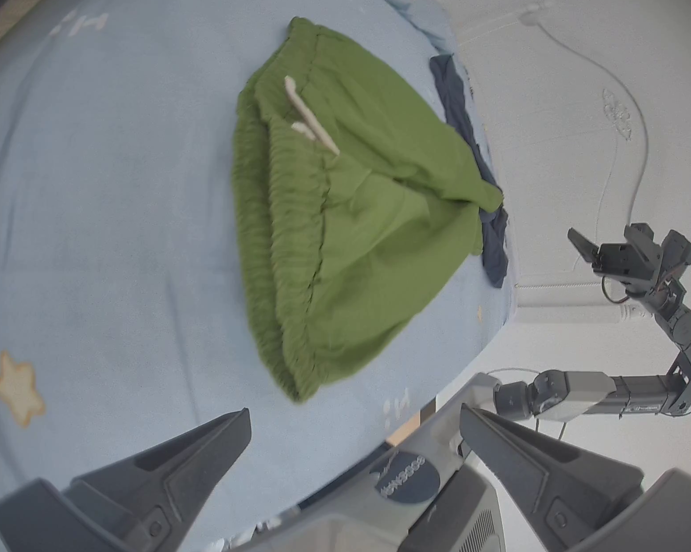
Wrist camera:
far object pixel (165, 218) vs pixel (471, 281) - pixel (471, 281)
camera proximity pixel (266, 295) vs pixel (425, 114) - pixel (266, 295)
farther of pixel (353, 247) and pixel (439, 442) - pixel (439, 442)
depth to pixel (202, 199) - 0.125 m
